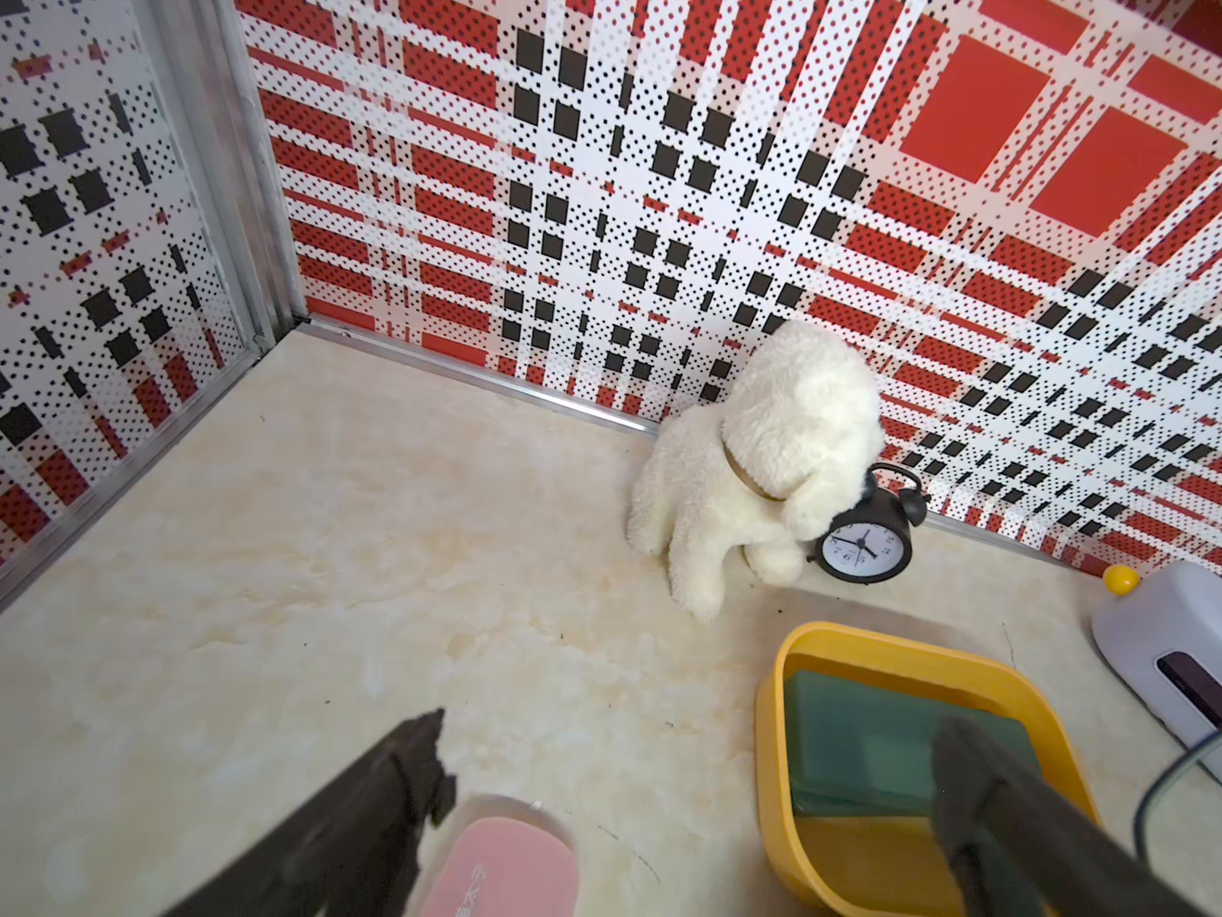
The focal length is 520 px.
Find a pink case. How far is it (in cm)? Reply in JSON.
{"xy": [509, 873], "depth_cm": 28.3}
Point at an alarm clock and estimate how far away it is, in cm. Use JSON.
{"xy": [865, 549], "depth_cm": 48.5}
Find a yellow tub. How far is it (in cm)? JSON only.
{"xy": [865, 867], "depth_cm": 34.7}
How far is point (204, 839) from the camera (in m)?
0.265
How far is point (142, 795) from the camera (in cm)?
26.8
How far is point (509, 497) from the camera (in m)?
0.446
